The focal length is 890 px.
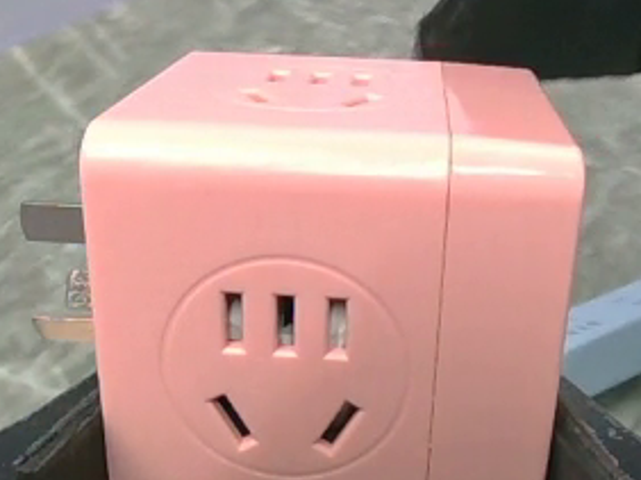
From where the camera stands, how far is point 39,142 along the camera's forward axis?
0.57 m

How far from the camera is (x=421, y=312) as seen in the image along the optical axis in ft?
0.34

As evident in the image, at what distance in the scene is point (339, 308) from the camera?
10.8 centimetres

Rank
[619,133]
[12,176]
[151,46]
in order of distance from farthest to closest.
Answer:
[151,46] → [619,133] → [12,176]

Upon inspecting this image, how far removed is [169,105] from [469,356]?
0.160ft

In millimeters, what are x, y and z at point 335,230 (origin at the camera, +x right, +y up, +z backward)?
(2, 1, -103)

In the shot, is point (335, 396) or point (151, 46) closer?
point (335, 396)

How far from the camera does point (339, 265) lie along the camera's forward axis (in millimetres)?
104

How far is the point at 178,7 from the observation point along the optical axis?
27.96 inches

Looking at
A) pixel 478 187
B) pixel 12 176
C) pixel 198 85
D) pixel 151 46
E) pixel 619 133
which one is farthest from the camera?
pixel 151 46

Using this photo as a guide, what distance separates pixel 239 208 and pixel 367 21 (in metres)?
0.62

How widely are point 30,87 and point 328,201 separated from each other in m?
0.56

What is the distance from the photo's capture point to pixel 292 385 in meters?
0.11

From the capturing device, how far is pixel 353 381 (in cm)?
10.9

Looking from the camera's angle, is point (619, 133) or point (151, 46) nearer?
point (619, 133)

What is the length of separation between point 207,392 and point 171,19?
0.62 meters

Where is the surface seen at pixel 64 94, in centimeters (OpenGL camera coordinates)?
(-17.0, 9.7, -61.0)

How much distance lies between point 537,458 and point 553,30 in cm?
10.5

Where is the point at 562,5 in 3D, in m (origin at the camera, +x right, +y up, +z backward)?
(0.050, 0.049, -0.184)

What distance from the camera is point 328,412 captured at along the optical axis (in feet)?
0.36

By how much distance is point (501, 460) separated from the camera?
11.1cm

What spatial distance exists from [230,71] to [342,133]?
0.04 metres

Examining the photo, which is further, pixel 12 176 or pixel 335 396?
pixel 12 176
